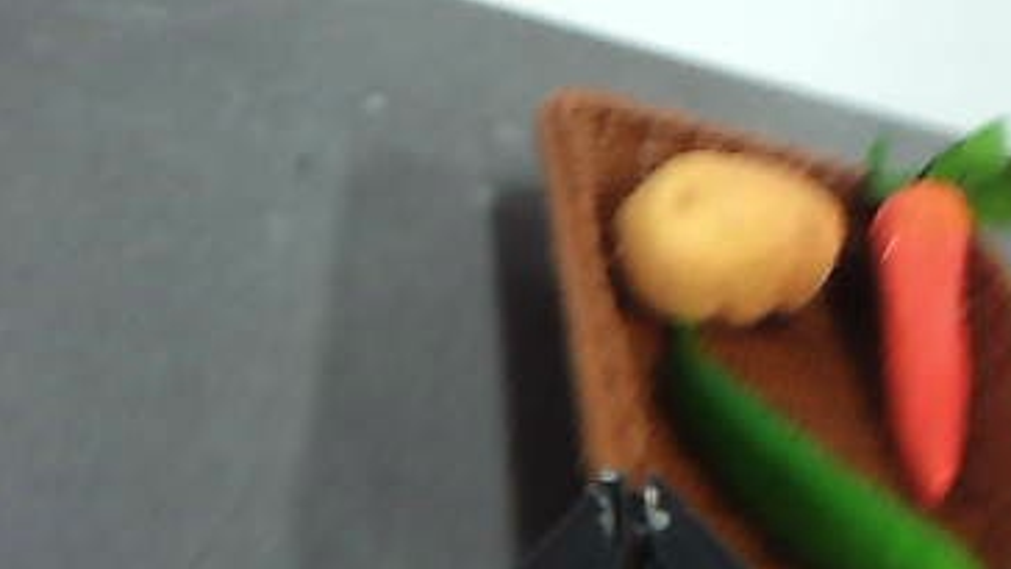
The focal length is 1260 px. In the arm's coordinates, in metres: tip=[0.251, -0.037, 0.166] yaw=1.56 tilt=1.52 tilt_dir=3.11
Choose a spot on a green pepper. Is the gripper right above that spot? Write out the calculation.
Green pepper: at (842, 525)
Spot straight below the gripper: below the image
Error right in the image ~ 0.097 m
Error up in the image ~ 0.179 m
Image right, in the arm's axes = (cos(yaw), sin(yaw)) = (cos(1.56), sin(1.56)) = (0.011, 1.000)
Image up, in the arm's axes = (-sin(yaw), cos(yaw)) = (-1.000, 0.011)
Move = error right * image right + error up * image up = 0.097 * (0.011, 1.000) + 0.179 * (-1.000, 0.011) = (-0.178, 0.099) m
Goal = tip + move = (0.251, -0.037) + (-0.178, 0.099) = (0.073, 0.062) m
Distance to move = sqrt((-0.178)**2 + 0.099**2) = 0.204 m
Lined up (within 0.02 m)? 0.204 >= 0.02, so no
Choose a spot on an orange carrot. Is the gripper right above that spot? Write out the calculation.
Orange carrot: at (923, 228)
Spot straight below the gripper: below the image
Error right in the image ~ 0.141 m
Error up in the image ~ 0.344 m
Image right, in the arm's axes = (cos(yaw), sin(yaw)) = (cos(1.56), sin(1.56)) = (0.011, 1.000)
Image up, in the arm's axes = (-sin(yaw), cos(yaw)) = (-1.000, 0.011)
Move = error right * image right + error up * image up = 0.141 * (0.011, 1.000) + 0.344 * (-1.000, 0.011) = (-0.342, 0.145) m
Goal = tip + move = (0.251, -0.037) + (-0.342, 0.145) = (-0.091, 0.108) m
Distance to move = sqrt((-0.342)**2 + 0.145**2) = 0.371 m
Lined up (within 0.02 m)? 0.371 >= 0.02, so no
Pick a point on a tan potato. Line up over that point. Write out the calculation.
Tan potato: at (731, 237)
Spot straight below the gripper: below the image
Error right in the image ~ 0.064 m
Error up in the image ~ 0.300 m
Image right, in the arm's axes = (cos(yaw), sin(yaw)) = (cos(1.56), sin(1.56)) = (0.011, 1.000)
Image up, in the arm's axes = (-sin(yaw), cos(yaw)) = (-1.000, 0.011)
Move = error right * image right + error up * image up = 0.064 * (0.011, 1.000) + 0.300 * (-1.000, 0.011) = (-0.299, 0.067) m
Goal = tip + move = (0.251, -0.037) + (-0.299, 0.067) = (-0.048, 0.030) m
Distance to move = sqrt((-0.299)**2 + 0.067**2) = 0.306 m
Lined up before the move (within 0.02 m)? 0.306 >= 0.02, so no
